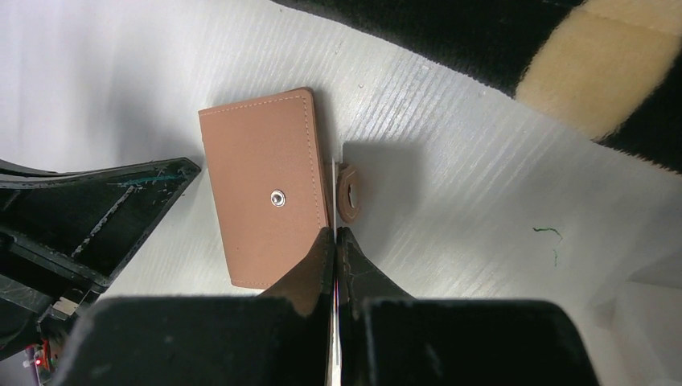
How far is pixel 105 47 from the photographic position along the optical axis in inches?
9.59

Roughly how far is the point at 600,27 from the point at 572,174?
0.053m

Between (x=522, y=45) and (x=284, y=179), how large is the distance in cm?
11.4

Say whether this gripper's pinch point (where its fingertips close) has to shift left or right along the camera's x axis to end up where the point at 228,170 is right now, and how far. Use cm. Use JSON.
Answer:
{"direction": "left", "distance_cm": 5.8}

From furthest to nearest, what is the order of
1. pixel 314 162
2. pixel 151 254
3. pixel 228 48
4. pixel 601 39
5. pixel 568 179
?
pixel 151 254 → pixel 228 48 → pixel 314 162 → pixel 568 179 → pixel 601 39

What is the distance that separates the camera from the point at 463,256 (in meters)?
0.159

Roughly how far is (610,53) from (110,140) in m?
0.304

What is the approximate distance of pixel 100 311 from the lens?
0.033 meters

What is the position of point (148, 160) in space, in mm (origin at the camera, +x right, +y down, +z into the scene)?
(-137, -24, 249)

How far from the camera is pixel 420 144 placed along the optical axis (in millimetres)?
157

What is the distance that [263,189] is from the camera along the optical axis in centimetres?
18.0

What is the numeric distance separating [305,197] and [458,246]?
76 millimetres

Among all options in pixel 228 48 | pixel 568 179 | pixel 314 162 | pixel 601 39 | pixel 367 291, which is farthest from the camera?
pixel 228 48

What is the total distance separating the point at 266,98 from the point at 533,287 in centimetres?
14.9

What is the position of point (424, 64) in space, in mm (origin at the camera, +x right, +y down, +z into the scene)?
(36, -55, 148)

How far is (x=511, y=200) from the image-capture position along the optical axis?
145mm

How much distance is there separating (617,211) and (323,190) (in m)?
0.117

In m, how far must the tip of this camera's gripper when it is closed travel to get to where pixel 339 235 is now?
0.019

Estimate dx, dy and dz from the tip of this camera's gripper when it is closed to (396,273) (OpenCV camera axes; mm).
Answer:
(31, 23, 28)

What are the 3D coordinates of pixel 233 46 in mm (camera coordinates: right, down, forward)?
(-59, -82, 192)

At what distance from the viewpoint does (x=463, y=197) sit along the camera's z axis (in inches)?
6.03

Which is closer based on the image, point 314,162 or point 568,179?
point 568,179

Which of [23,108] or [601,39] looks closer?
[601,39]

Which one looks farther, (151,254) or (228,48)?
(151,254)

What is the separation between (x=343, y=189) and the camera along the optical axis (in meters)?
0.162

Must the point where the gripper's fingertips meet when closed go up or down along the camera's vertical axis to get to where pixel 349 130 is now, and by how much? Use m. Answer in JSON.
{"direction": "up", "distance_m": 0.048}

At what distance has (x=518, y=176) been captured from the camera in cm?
14.1
